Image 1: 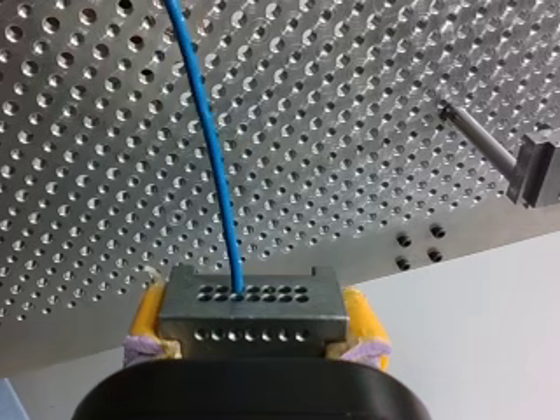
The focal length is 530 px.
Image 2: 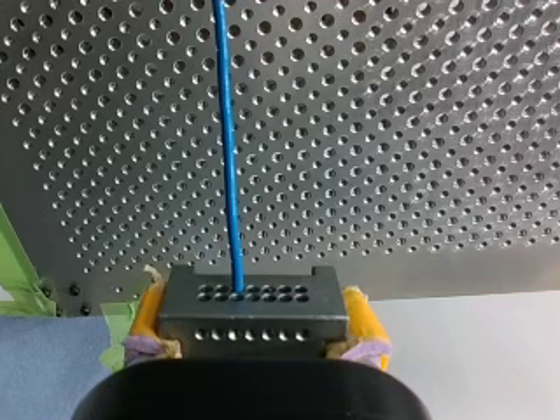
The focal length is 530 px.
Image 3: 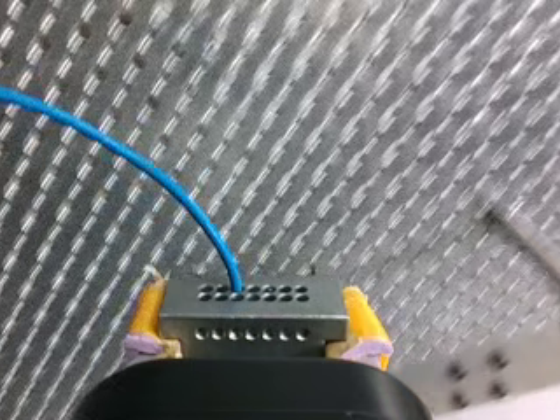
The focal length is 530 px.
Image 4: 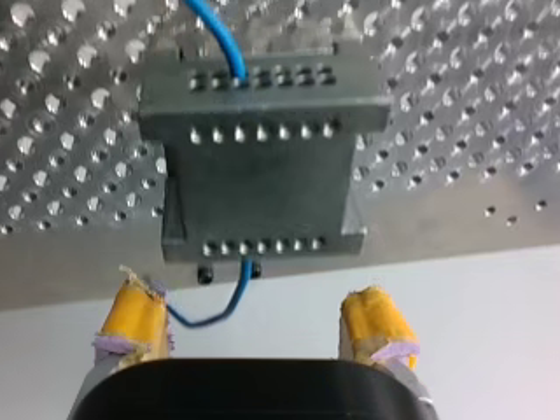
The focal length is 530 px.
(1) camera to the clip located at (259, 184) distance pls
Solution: 10.4 cm
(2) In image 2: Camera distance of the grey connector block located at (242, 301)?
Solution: 11.6 cm
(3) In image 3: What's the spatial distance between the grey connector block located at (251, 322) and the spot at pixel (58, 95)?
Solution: 19.4 cm
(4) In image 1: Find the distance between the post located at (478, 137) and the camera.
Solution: 35.4 cm
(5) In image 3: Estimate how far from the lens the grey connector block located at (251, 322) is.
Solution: 11.3 cm
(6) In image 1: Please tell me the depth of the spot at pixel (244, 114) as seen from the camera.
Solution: 34.2 cm
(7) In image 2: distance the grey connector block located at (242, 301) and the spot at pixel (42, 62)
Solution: 30.9 cm
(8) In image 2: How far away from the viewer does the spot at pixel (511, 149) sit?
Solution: 41.1 cm
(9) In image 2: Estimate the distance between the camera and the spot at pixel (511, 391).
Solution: 78.1 cm
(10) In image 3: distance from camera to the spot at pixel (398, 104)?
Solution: 28.4 cm
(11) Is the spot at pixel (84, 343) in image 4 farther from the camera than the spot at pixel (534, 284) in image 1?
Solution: No
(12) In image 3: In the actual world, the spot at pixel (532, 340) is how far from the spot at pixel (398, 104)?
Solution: 21.0 cm
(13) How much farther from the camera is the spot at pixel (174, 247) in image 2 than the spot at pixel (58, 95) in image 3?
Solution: 21.4 cm
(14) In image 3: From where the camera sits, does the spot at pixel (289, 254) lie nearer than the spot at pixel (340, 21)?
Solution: No
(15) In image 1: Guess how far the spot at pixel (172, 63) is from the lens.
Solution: 30.9 cm
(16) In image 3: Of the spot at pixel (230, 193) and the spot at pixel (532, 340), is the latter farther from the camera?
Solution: Yes
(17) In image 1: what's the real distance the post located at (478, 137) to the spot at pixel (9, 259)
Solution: 33.4 cm
